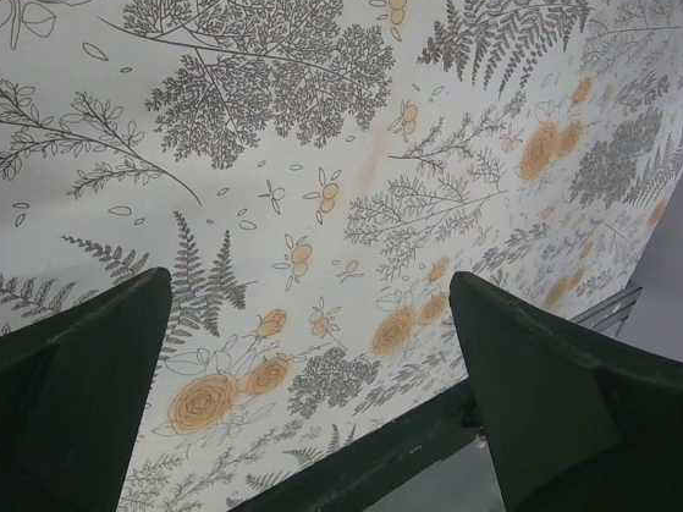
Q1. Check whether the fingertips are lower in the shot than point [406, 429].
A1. No.

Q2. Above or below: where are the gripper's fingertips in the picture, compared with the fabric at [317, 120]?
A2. In the picture, the gripper's fingertips are below the fabric at [317, 120].

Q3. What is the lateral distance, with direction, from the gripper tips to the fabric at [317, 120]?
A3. 0.2 cm right or so.

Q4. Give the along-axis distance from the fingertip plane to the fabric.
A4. 9.7 cm.

